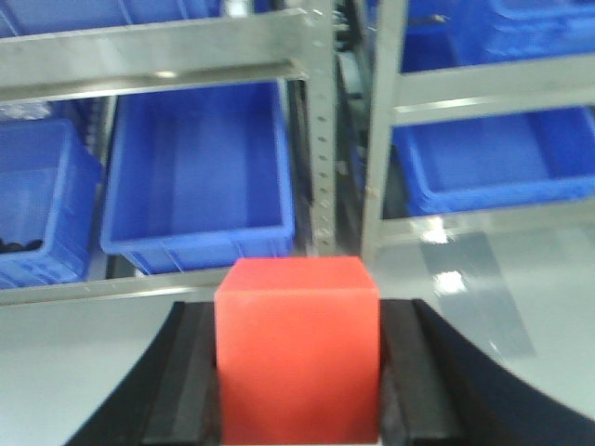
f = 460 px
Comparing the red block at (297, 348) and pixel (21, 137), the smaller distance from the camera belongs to the red block at (297, 348).
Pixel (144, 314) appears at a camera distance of 105.3 cm.
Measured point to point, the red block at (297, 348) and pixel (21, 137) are 111.0 cm apart.
